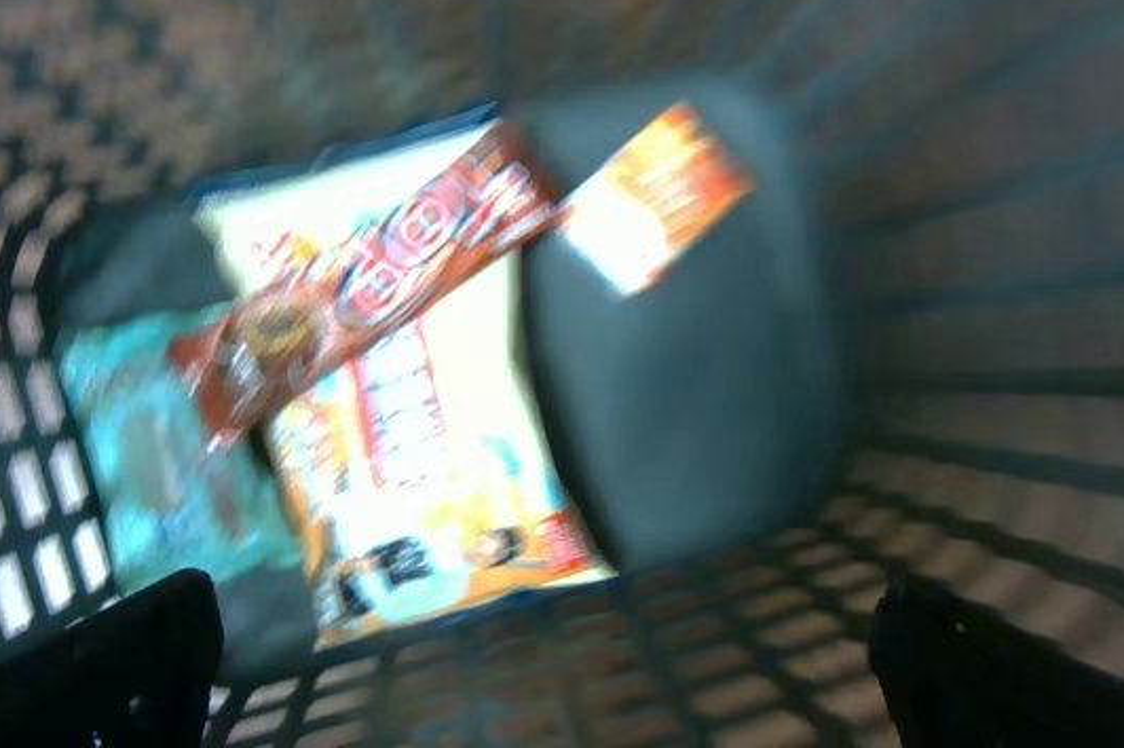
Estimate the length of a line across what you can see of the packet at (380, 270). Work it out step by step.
True span ≈ 17.2 cm
Edges: (195, 397), (530, 169)
Span in pixels = √((530 - 195)² + (397 - 169)²) = 405 px
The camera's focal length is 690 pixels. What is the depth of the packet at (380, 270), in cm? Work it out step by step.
Distance = focal length × true span / span in pixels = 690 × 17.2 / 405 = 29.3 cm
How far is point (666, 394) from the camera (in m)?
0.34
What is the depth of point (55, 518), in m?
0.28
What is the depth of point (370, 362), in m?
0.30
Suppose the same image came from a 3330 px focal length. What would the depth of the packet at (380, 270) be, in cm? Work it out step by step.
Distance = focal length × true span / span in pixels = 3330 × 17.2 / 405 = 141.4 cm
